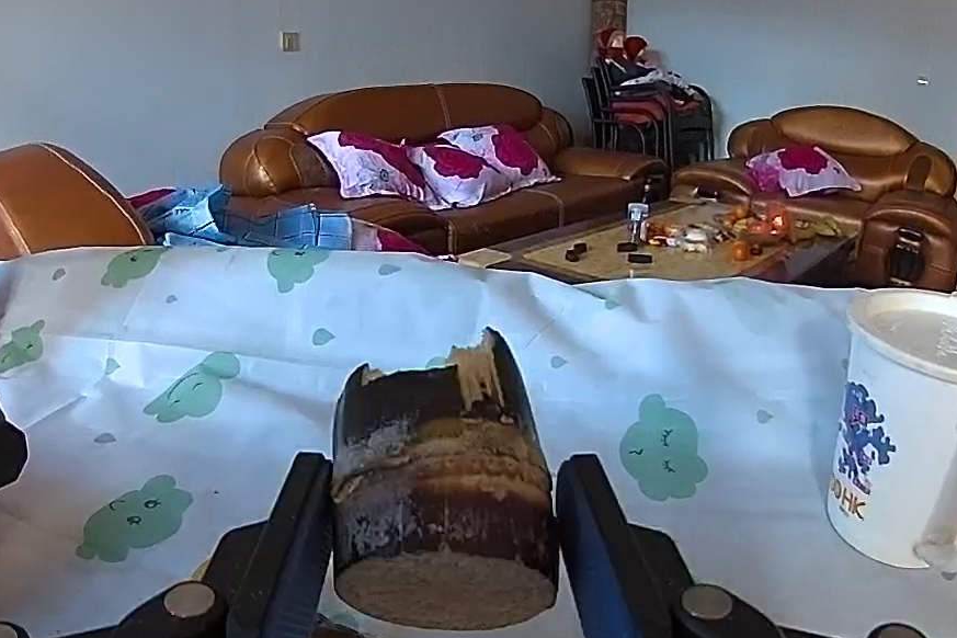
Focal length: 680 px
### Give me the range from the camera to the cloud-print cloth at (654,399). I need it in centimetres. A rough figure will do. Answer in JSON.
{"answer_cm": 33}

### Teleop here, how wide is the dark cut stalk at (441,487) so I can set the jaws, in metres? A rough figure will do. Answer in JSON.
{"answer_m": 0.04}

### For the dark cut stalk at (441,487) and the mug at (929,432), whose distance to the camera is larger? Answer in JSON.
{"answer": "mug"}

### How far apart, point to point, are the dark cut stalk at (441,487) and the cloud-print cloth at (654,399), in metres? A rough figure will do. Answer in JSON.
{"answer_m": 0.26}

